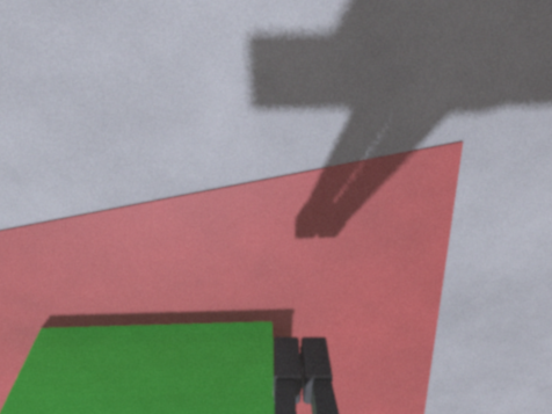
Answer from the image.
Measured point to point, the block near (145, 380) and the point at (425, 297) are 13.0 cm apart.
Measured point to point, the point at (496, 182) and the point at (84, 348) are 18.4 cm apart.
Measured point to point, the point at (69, 66) and the point at (522, 26) are 12.2 cm apart.
